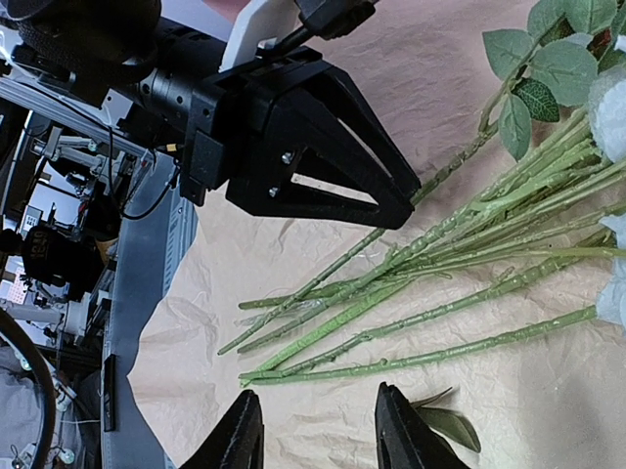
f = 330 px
**Question:** Suppose the picture is shown in a mirror. Does the dark green leaf @ (535, 95) then appear on the left?
**Answer:** yes

**Question:** Which border of the image, right or left, is nearer to the wrapping paper @ (544, 400)?
**Answer:** right

